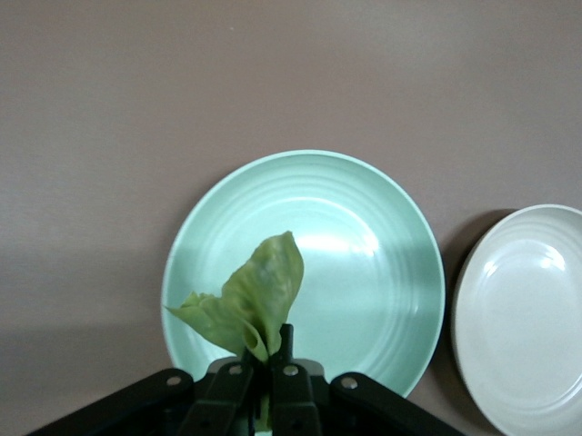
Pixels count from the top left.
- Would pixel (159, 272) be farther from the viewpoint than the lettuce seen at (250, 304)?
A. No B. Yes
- B. Yes
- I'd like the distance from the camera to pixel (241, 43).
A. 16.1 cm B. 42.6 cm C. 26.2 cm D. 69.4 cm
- C. 26.2 cm
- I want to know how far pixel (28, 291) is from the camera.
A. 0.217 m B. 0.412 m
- A. 0.217 m
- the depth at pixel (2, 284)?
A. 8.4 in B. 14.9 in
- A. 8.4 in
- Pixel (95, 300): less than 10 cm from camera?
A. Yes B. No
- B. No
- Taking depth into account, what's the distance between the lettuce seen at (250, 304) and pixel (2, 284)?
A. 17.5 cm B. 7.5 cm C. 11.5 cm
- A. 17.5 cm
